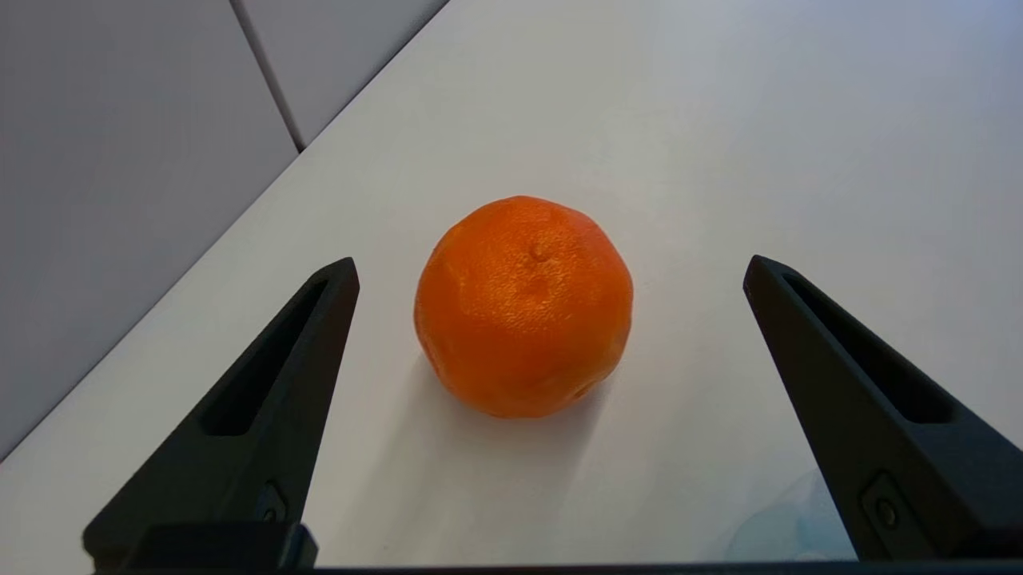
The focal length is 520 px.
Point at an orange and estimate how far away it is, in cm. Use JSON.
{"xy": [523, 307], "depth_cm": 14.9}
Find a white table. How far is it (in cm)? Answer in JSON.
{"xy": [718, 144], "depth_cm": 28.0}
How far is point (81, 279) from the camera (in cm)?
19.2
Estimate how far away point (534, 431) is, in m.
0.203
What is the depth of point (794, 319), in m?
0.100
